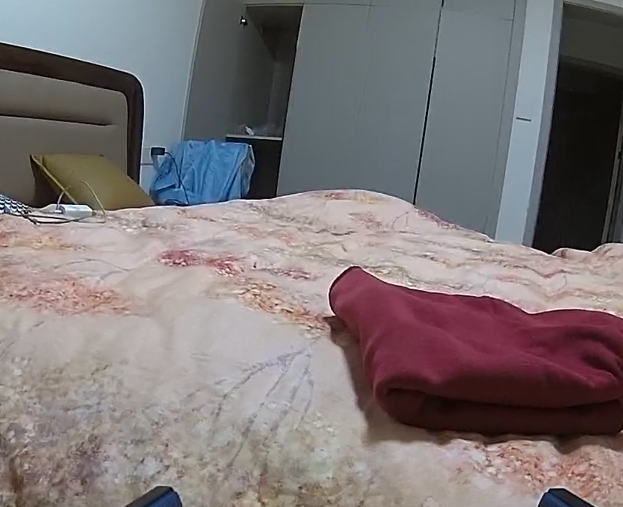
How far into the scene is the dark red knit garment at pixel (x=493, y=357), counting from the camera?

Roughly 0.34 m.

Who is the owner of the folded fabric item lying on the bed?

The photo does not show who owns the folded fabric item, so I cannot tell.

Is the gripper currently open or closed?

It is open.

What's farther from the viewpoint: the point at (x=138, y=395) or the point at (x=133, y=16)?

The point at (x=133, y=16).

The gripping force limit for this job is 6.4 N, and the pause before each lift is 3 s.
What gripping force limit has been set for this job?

6.4 N.

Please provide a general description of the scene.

The scene shows a bedroom with a bed covered by a floral-patterned bedspread, on which a folded dark red cloth item rests. A padded headboard and a yellowish-green cushion are on the left, with a blue covering beyond them. Pale wardrobe doors and a dark doorway are visible in the background.

